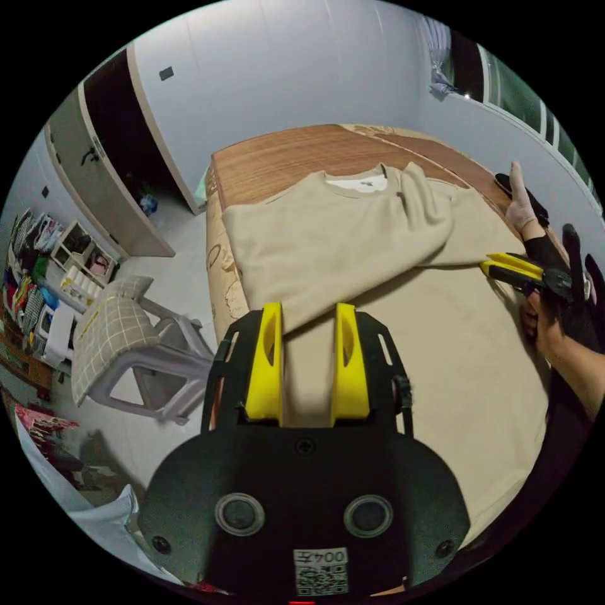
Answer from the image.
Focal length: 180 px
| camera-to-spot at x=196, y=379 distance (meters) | 0.61 |
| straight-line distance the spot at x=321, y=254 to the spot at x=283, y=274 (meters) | 0.07 |
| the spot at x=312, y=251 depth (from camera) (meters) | 0.27 |
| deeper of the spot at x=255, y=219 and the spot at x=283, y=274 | spot at x=255, y=219 |
